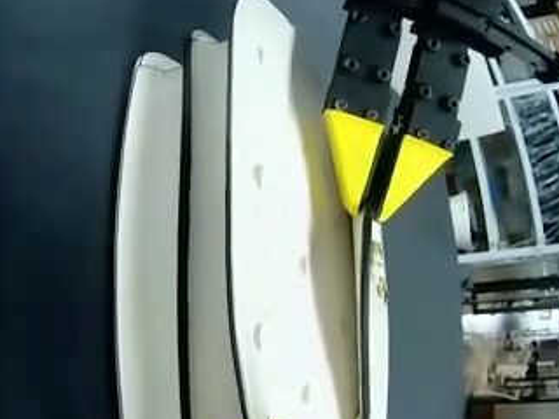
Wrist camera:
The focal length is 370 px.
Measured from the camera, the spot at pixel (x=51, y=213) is eleven centimetres away.
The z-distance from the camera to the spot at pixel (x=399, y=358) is thirty-three centimetres.
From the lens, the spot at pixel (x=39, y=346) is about ten centimetres away.
